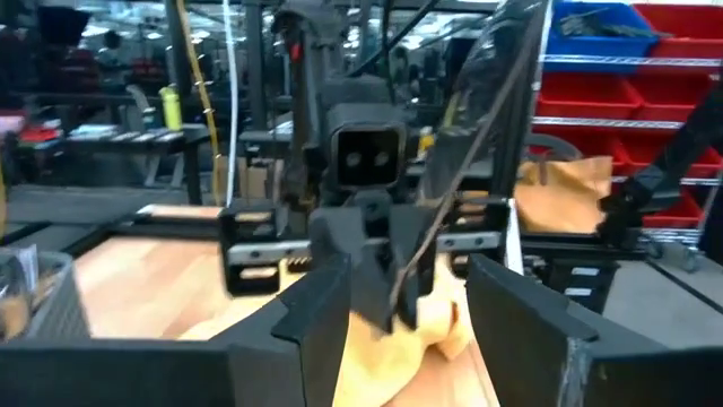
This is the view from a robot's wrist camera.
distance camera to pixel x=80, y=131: 81.9 in
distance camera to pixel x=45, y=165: 136.5 in
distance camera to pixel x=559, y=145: 52.3 in
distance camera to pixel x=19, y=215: 119.4 in
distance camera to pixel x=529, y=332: 2.7 in
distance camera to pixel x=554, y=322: 2.5 in
